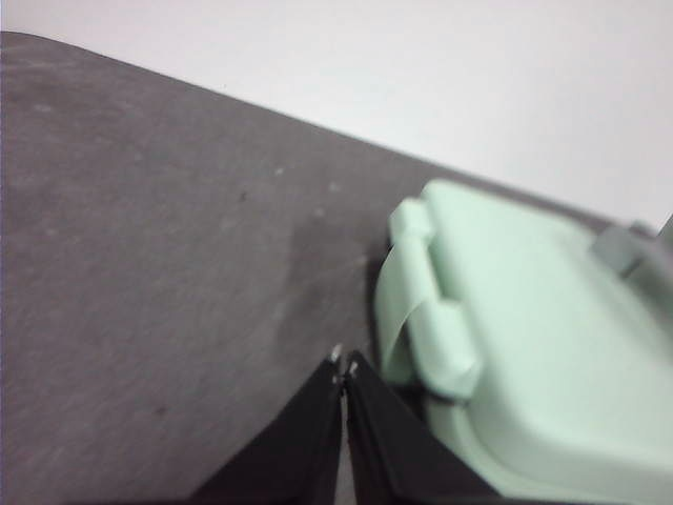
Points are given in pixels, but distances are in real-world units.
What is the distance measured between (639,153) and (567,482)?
2.214 feet

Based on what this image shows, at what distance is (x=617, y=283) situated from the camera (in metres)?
0.355

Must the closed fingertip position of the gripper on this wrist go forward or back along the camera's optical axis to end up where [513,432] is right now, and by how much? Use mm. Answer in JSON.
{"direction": "forward", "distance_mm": 93}

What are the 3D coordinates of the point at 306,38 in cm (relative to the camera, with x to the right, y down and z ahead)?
(-5.1, -28.7, 64.1)

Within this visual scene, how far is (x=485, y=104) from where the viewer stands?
27.39 inches

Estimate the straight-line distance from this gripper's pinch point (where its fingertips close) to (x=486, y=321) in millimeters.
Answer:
157

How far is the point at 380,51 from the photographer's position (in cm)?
65.2

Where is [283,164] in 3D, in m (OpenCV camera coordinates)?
(-0.071, -0.103, 0.557)

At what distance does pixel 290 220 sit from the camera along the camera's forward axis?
45.5 centimetres

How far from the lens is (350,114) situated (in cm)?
69.9

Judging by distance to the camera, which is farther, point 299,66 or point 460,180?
point 460,180

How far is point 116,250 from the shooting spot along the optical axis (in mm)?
337

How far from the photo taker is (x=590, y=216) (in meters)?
0.780

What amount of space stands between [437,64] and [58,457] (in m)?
0.626

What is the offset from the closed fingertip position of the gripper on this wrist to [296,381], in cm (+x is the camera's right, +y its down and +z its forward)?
(-3.1, 5.0, 17.3)

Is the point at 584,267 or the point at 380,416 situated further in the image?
the point at 584,267

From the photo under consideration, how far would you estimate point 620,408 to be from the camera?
0.776 feet

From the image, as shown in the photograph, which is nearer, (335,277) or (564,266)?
(564,266)

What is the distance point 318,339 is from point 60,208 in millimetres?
213

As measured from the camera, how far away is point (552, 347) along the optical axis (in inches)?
10.13

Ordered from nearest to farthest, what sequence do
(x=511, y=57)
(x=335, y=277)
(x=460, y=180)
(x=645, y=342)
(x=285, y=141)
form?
1. (x=645, y=342)
2. (x=335, y=277)
3. (x=285, y=141)
4. (x=511, y=57)
5. (x=460, y=180)

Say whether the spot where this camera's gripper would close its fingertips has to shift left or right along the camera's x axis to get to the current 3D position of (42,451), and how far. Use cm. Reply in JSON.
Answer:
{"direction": "left", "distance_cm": 13.6}

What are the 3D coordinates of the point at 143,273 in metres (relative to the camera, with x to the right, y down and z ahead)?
(-0.138, 0.014, 0.328)

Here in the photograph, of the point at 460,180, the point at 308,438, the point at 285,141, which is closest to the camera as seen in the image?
the point at 308,438

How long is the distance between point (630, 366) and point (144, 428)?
0.854 ft

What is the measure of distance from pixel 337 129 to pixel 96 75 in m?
0.319

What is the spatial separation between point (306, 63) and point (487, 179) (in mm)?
330
